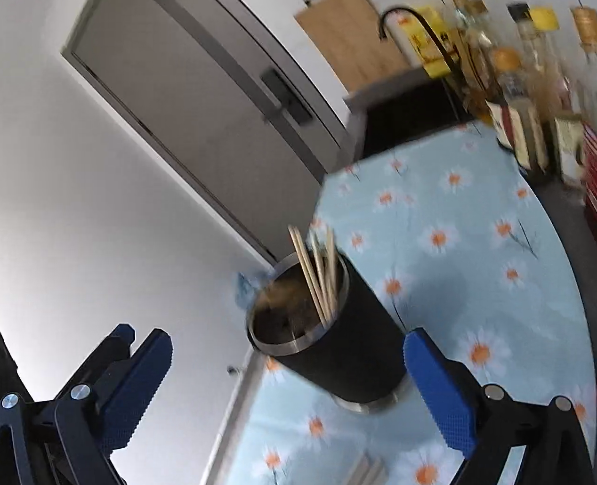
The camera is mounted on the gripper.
Guess how far the spot at pixel x=420, y=418 is from the lens. Answer in a sentence.
=> The distance between the lens and the spot at pixel x=420, y=418 is 237 millimeters.
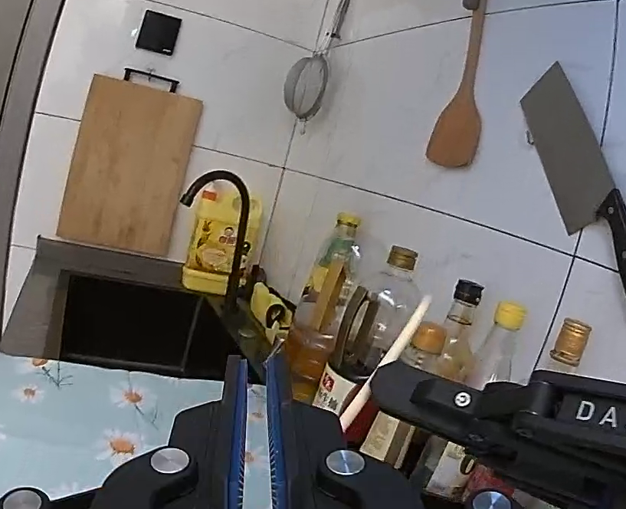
Guess how far the spot at pixel x=524, y=222 is from the lens. Answer in a sentence.
=> The distance between the lens and the spot at pixel x=524, y=222 is 512 millimeters.
